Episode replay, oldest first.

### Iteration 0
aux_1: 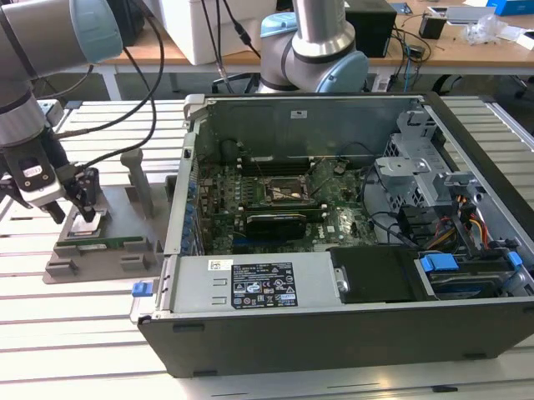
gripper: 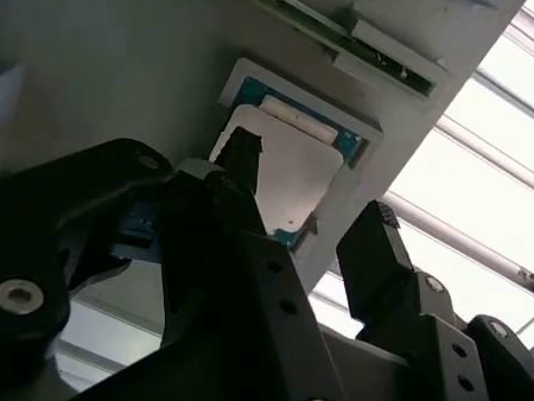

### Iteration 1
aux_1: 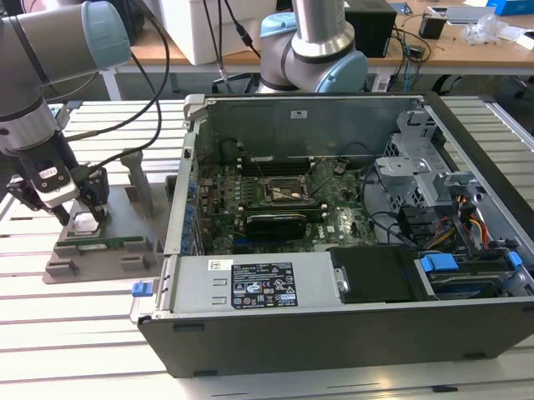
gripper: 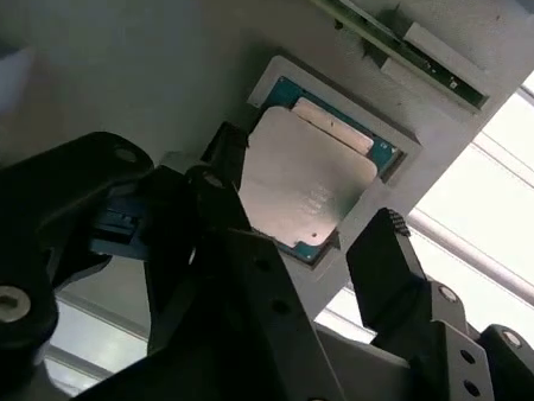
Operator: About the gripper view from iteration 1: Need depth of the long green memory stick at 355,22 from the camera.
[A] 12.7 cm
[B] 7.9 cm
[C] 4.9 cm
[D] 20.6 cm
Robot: A
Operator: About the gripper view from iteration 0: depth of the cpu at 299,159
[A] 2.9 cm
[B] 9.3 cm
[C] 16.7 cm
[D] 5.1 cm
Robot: C
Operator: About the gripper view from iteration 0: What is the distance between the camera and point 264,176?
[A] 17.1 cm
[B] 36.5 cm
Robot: A
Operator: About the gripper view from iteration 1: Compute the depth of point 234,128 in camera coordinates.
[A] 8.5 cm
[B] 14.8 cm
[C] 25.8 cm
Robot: B
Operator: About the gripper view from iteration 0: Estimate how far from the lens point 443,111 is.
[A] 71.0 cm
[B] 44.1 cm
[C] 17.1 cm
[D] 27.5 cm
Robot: C
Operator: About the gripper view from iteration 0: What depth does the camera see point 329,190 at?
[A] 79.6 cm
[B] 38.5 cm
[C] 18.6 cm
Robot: C
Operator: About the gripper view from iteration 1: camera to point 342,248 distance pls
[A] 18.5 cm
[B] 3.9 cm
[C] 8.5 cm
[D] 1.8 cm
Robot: A
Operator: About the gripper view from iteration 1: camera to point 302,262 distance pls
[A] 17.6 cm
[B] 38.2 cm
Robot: A
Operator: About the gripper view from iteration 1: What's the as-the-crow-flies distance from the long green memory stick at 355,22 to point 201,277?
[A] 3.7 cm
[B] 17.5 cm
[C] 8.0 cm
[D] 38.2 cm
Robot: C
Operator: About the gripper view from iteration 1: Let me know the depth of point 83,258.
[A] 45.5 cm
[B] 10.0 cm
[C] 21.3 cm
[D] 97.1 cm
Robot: B
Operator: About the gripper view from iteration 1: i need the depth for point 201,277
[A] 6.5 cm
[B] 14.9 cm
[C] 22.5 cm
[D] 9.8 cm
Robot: D
